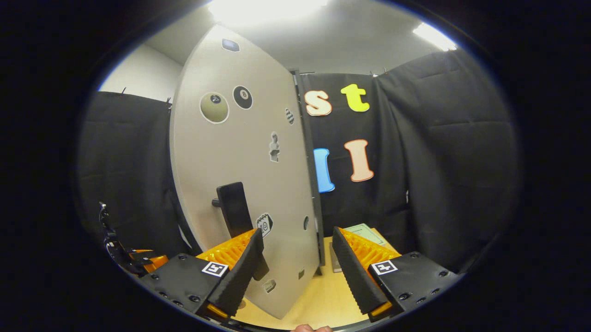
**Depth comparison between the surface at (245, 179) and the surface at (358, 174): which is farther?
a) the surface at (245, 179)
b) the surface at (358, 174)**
b

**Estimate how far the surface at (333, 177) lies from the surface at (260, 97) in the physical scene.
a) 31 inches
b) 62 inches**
a

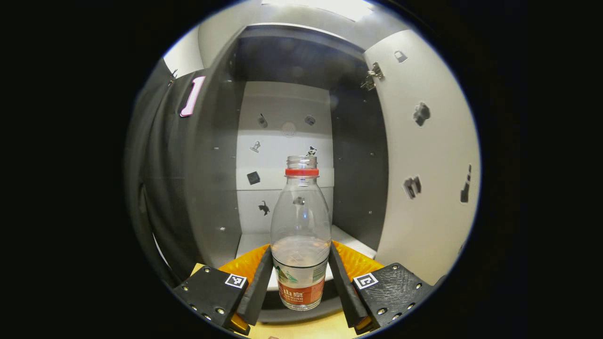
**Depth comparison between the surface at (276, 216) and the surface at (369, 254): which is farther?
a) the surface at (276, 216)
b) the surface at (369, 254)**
b

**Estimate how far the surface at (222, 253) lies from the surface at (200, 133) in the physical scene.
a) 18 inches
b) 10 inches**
b

